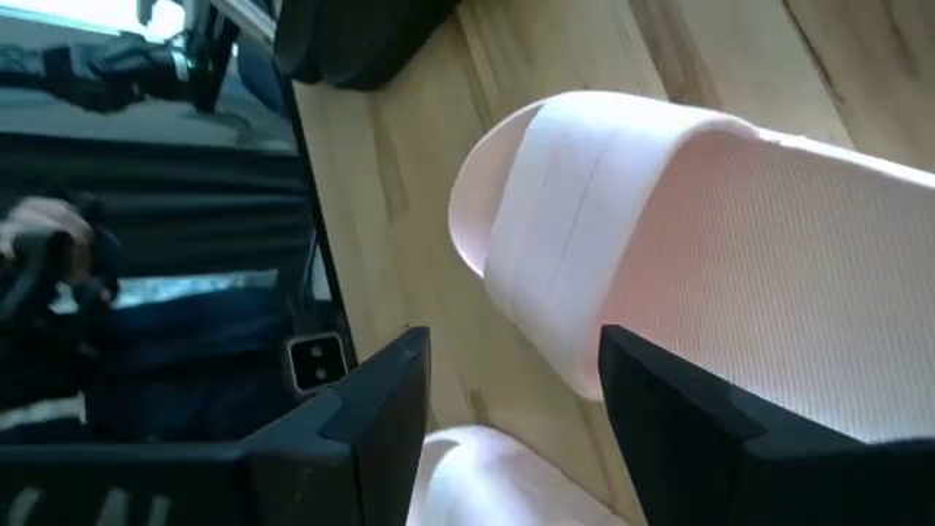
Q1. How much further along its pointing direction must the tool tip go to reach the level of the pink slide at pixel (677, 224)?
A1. Still 0.055 meters.

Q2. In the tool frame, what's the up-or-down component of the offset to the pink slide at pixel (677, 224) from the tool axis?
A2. Should be 0.014 meters up.

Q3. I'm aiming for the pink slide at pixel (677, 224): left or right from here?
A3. Confirmed: right.

